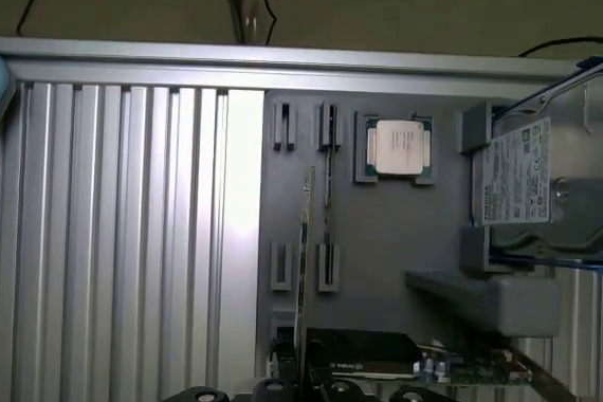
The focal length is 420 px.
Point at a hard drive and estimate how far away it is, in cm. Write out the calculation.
Location: (529, 182)
Edges: (537, 93), (537, 259)
Span in the image = 259 − 93 = 166 px
Real span ≈ 10.3 cm
Depth = focal length × real span / span in the image = 420 × 10.3 / 166 = 26.1 cm
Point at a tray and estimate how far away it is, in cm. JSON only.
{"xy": [371, 245], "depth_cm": 33.2}
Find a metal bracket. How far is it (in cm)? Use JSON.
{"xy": [554, 397], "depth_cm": 23.1}
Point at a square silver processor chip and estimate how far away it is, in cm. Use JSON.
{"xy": [398, 145], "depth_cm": 32.0}
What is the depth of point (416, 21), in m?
1.227
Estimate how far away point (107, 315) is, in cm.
33.5
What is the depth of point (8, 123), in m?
0.336
